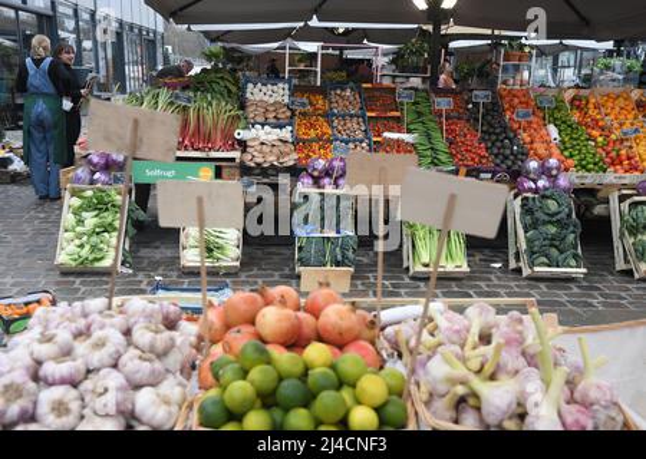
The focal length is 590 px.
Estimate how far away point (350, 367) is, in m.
1.92
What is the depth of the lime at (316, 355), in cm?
198.0
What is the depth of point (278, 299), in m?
2.37
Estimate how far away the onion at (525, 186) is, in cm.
608.6
